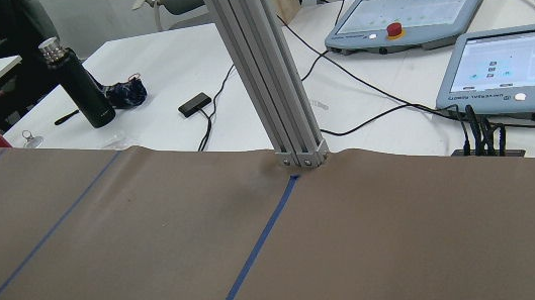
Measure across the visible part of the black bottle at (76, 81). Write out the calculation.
Real span ≈ 6.4 cm
Opposite edges: (66, 89), (87, 74)
Span in the image = √((87 - 66)² + (89 - 74)²) = 26 px
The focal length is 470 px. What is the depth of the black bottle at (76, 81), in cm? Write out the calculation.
Depth = focal length × real span / span in the image = 470 × 6.4 / 26 = 115.7 cm
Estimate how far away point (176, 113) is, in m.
1.120
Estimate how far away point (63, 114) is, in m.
1.377
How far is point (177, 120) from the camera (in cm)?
109.4
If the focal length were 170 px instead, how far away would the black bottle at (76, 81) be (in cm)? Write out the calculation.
Depth = focal length × real span / span in the image = 170 × 6.4 / 26 = 41.8 cm
